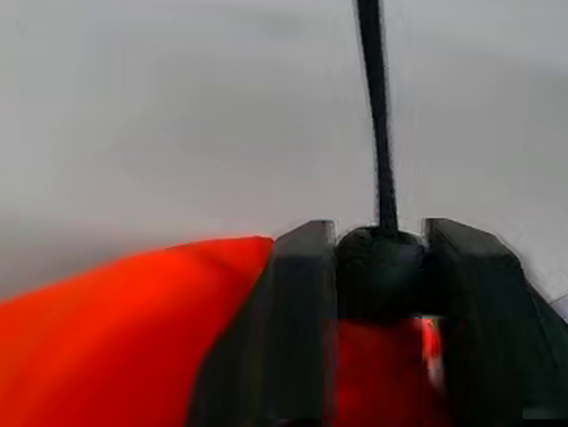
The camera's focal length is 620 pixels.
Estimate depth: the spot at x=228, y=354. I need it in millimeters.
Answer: 70 millimeters, roughly.
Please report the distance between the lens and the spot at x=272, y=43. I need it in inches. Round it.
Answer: I'd estimate 8 inches.
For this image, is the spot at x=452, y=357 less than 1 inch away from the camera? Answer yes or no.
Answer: no
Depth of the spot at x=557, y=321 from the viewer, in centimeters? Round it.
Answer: It's 7 centimeters away.
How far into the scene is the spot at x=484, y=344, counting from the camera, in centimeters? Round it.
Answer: It's about 7 centimeters away.
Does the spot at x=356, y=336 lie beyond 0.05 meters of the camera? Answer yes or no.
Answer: yes
